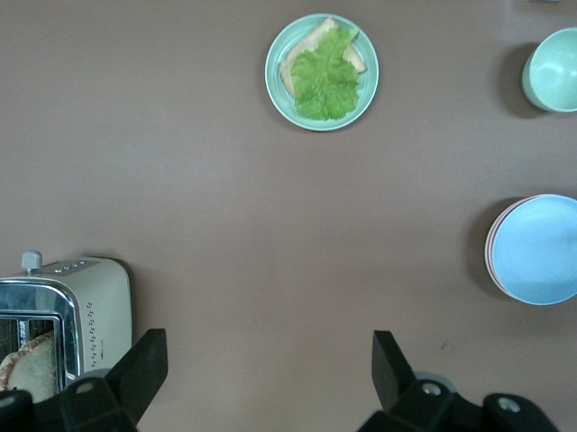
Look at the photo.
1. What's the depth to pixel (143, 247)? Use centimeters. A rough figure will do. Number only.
66
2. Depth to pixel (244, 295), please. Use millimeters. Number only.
662
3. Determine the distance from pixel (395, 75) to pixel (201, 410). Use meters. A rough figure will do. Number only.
0.74
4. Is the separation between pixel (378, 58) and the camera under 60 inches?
yes
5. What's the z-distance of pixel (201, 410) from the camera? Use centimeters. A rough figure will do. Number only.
68
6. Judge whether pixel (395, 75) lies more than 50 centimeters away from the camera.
yes
